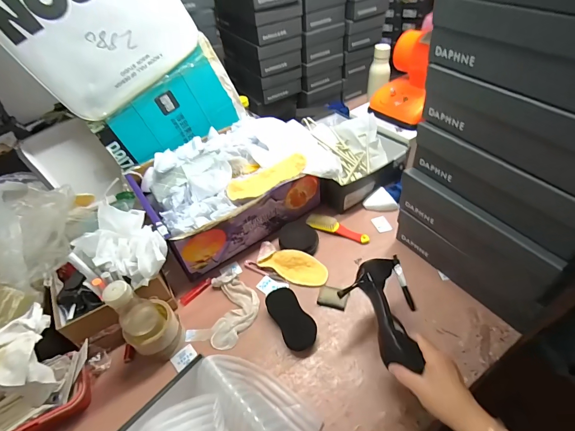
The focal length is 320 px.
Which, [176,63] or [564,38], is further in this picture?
[176,63]

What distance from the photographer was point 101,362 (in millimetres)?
614

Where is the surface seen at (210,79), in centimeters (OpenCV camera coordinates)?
(-20.2, -35.7, 85.1)

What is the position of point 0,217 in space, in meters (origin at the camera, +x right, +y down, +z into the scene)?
(-0.512, 0.004, 0.578)

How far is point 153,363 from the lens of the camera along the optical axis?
0.609m

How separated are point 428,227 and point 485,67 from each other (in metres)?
0.310

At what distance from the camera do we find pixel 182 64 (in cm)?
80.7

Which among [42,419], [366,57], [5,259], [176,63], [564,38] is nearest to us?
[564,38]

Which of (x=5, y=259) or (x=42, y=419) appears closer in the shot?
(x=42, y=419)

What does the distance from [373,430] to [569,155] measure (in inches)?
18.66

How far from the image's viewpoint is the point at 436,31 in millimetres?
504

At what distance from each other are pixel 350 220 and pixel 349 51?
64.7 centimetres

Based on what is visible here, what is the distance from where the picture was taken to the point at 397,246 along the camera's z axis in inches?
29.42

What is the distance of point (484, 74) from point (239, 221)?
502 mm

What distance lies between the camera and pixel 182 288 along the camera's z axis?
726 millimetres

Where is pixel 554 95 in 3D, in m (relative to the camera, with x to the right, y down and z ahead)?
(0.327, -0.147, 0.397)

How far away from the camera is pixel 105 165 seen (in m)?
0.834

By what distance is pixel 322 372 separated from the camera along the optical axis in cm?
57.6

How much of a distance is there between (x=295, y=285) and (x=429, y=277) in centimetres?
28.5

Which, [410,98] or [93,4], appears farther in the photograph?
[410,98]

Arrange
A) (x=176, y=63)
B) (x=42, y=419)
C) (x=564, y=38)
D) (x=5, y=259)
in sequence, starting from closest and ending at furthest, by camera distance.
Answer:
(x=564, y=38) < (x=42, y=419) < (x=5, y=259) < (x=176, y=63)

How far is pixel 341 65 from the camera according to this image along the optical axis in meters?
1.143

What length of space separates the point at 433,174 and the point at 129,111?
689 mm
